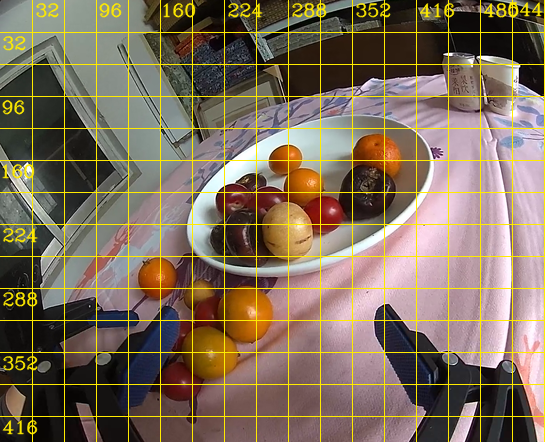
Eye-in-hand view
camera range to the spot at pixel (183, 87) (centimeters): 141.5
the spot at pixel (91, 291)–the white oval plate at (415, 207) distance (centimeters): 46.5
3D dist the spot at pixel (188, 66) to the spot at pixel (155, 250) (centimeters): 156.4
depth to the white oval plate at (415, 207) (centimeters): 13.7
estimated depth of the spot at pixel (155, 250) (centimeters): 32.4
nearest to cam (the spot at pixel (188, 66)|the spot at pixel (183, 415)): spot at pixel (183, 415)
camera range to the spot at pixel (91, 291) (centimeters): 32.6
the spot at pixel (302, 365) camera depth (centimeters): 12.8
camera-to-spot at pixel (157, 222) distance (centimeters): 38.8
